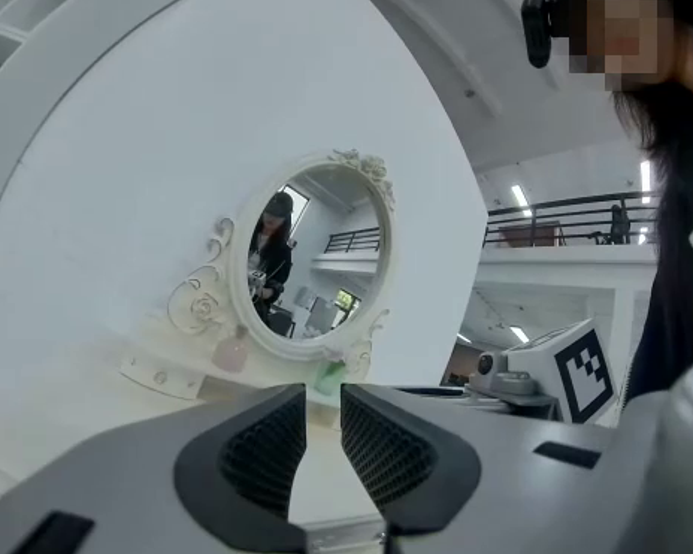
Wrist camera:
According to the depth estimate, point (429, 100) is ninety-seven centimetres from the camera.
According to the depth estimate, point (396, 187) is eighty centimetres from the camera.
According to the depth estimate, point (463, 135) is three hundred eighty-eight centimetres from the camera.
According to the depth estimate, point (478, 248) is one hundred twenty-three centimetres from the camera.
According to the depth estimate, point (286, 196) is sixty-one centimetres from the camera.
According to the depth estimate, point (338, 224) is seventy-three centimetres from the camera.
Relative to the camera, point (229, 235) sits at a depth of fifty-one centimetres.
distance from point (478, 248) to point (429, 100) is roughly eighty-six centimetres
